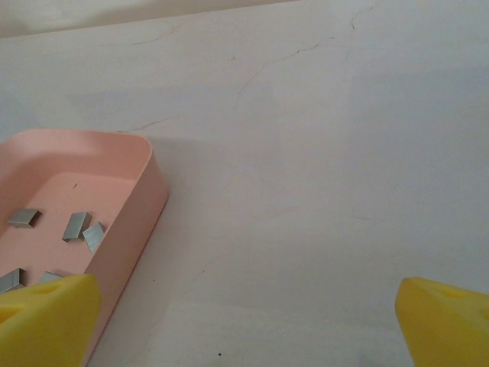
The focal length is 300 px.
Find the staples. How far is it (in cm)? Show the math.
Position in the image: (76, 225)
Opposite edges: (69, 240), (83, 212)
Apparent size = sqrt((83 - 69)^2 + (240 - 212)^2) = 31 px
True size: about 2.2 cm
Depth = focal length * true size / apparent size = 300 * 2.2 / 31 = 21.3 cm
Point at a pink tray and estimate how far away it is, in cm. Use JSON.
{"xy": [141, 222], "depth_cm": 17.8}
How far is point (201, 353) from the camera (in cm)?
14.6
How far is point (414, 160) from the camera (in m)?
0.19
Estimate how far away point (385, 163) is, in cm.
19.4
